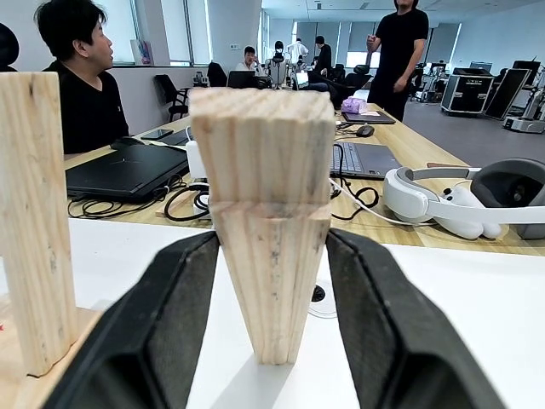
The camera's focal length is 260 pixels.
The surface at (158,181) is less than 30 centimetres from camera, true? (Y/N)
N
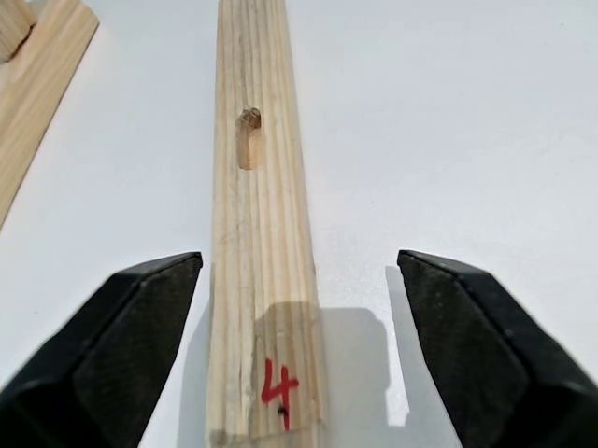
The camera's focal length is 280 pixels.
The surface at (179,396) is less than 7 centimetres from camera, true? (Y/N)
N
